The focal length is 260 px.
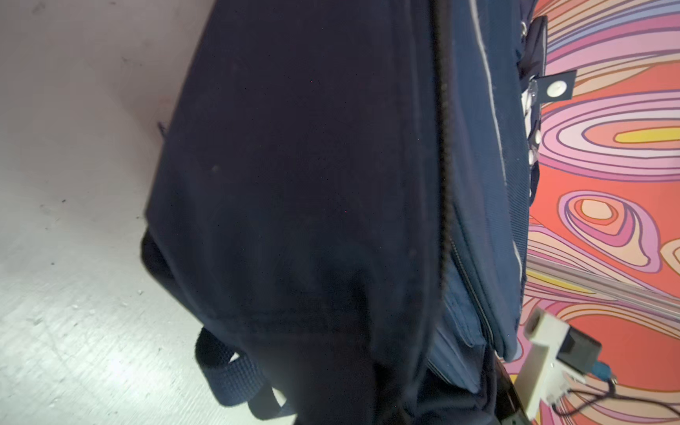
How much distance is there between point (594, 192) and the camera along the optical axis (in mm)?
567

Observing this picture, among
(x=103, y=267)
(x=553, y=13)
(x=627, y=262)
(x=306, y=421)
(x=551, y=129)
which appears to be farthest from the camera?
(x=627, y=262)

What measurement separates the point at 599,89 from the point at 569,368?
1.370 ft

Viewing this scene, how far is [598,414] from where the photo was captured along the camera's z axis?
0.617 m

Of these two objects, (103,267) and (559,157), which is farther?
(559,157)

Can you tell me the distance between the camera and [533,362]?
26.1cm

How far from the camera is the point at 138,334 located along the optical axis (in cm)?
14.2

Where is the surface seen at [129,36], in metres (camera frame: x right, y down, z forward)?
(-0.094, -0.074, 0.112)

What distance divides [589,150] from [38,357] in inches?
29.10

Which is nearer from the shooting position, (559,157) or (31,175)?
(31,175)

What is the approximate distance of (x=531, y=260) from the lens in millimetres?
846

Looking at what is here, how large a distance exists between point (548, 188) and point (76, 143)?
2.566 ft

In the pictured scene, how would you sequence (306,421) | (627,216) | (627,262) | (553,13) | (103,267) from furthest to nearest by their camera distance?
(627,262) > (627,216) > (553,13) > (103,267) > (306,421)

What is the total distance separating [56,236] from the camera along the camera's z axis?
0.110 m

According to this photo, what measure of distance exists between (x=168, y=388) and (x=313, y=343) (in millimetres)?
148

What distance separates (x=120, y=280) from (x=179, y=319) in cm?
4.0

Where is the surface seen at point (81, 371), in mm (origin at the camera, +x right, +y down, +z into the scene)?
(-126, 72, 127)

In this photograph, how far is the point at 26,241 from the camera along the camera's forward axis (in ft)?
0.342

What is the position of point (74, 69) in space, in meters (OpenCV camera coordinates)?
(-0.108, -0.055, 0.103)

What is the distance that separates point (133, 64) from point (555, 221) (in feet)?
2.811

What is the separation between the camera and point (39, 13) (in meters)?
0.093

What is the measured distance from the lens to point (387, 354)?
0.066 m
